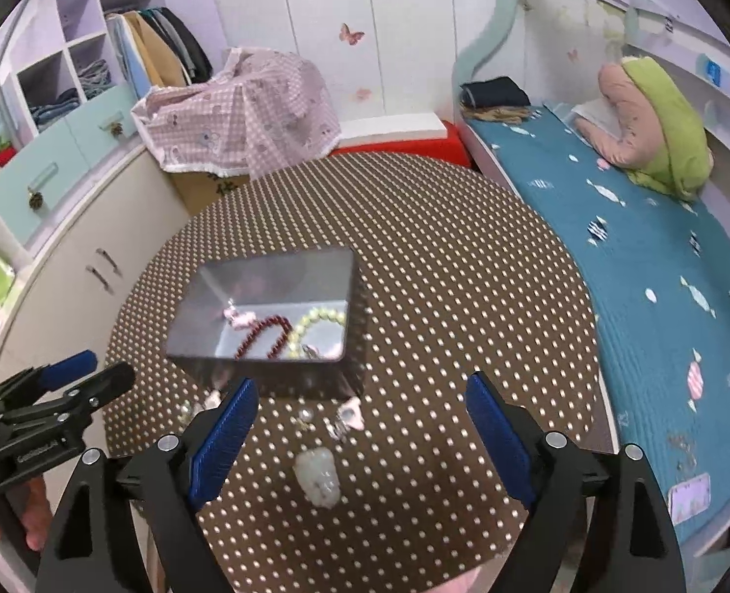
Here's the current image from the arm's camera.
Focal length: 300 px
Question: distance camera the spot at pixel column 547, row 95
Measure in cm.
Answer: 122.3 cm

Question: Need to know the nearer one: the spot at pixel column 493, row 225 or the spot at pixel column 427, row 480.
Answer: the spot at pixel column 427, row 480

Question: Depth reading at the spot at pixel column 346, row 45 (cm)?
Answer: 114.1 cm

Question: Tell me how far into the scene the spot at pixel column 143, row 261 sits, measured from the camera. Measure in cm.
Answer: 84.8 cm

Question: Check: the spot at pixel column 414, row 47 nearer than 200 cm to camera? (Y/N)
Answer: Y

